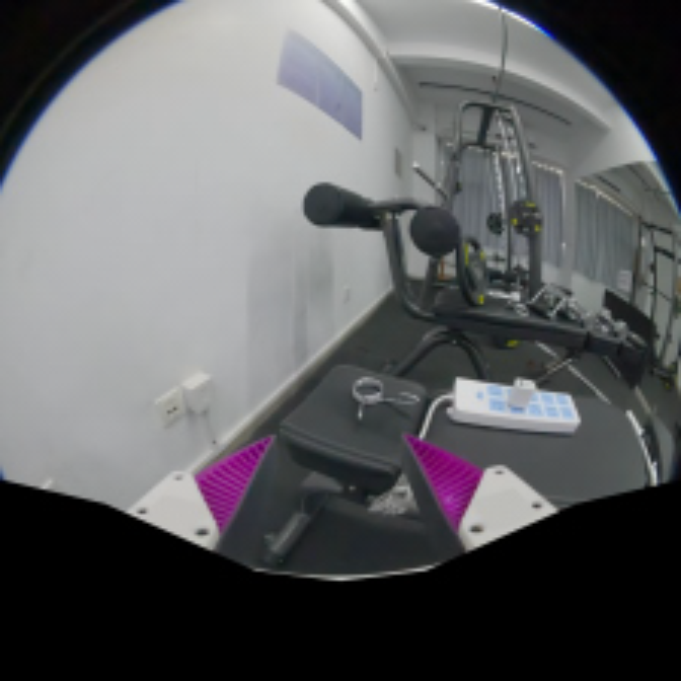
wall socket in frame ... Yes
white power strip pixel ... (478, 414)
lens-to-black padded bench at pixel (335, 427) distance ... 17 in
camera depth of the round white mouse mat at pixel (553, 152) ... No round white mouse mat in this image
the surface at (378, 302) z distance from camera ... 100 in
the surface at (372, 338) distance to camera ... 77 in
